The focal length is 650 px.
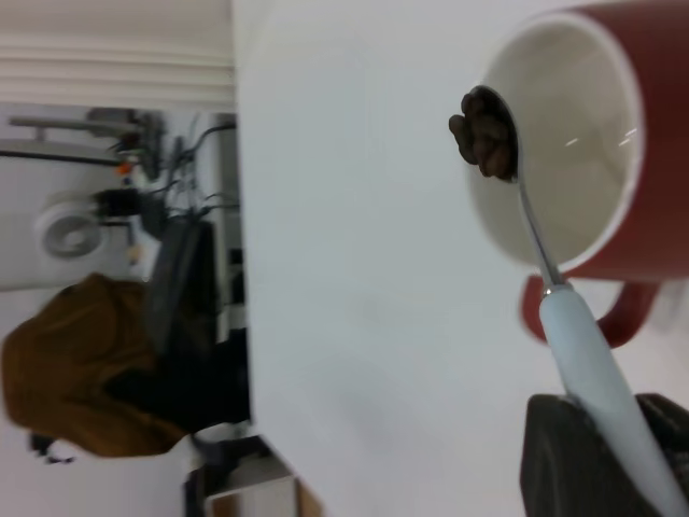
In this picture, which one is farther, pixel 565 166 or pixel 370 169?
pixel 370 169

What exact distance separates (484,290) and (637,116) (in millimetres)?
215

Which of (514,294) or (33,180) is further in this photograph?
(33,180)

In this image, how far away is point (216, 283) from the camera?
4.271 ft

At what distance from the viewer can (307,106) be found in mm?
595

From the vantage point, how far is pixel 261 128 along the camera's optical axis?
0.72 metres

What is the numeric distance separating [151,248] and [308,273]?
1672mm

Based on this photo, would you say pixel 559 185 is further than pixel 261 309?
No

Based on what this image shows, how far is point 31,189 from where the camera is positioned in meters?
2.67

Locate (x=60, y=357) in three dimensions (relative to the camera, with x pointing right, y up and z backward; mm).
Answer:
(-785, -260, -1865)

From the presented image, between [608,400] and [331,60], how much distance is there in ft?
1.54

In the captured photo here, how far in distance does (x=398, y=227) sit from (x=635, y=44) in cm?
29.0

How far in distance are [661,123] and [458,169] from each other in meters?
0.22

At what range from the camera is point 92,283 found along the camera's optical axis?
2298mm

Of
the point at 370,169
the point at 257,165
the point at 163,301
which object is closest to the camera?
the point at 370,169

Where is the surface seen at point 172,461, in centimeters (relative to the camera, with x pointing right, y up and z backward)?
(-68.1, -80.5, -270.1)

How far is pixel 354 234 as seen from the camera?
0.53 meters

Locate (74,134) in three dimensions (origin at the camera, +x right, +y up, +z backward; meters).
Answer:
(-0.769, 0.382, -1.924)

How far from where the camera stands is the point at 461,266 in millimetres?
396

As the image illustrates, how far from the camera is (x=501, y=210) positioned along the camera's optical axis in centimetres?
23.0

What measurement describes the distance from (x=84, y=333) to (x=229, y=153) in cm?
99.4

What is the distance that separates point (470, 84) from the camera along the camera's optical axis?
0.37 meters

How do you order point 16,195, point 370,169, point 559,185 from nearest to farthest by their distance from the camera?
point 559,185 < point 370,169 < point 16,195
